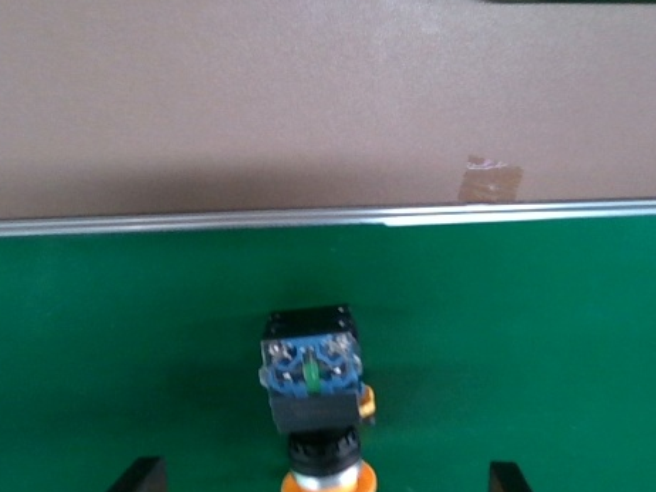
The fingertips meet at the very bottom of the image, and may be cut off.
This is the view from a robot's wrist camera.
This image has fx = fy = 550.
Measured at the fingertips, my distance to the button at (x=320, y=415) is 1.2in.
The forward distance from the fingertips along the tool axis to the dark green belt at (x=621, y=357) is 2.7in.
For the fingers to line up with the dark green belt at (x=621, y=357), the hand should shift 4.7in right.
For the arm to point straight at the dark green belt at (x=621, y=357), its up/down shift in the gripper's own frame is 0.7in up.
